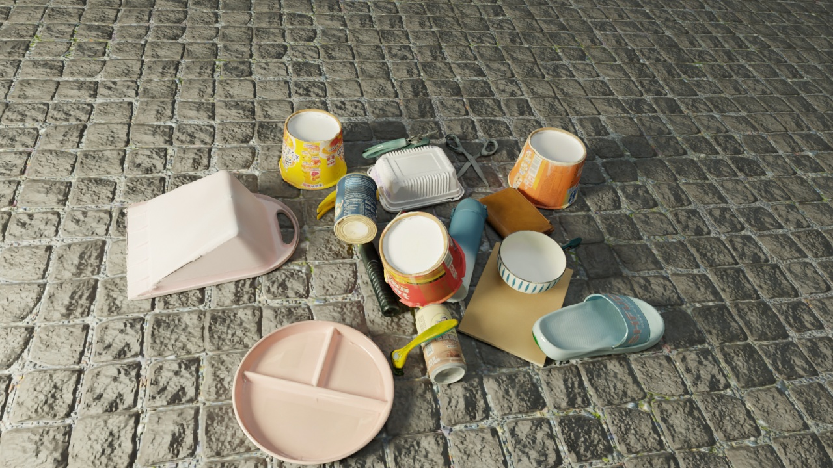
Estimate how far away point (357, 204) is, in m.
1.015
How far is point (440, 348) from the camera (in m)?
0.901
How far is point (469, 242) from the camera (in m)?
1.043
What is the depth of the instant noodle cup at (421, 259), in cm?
94.5
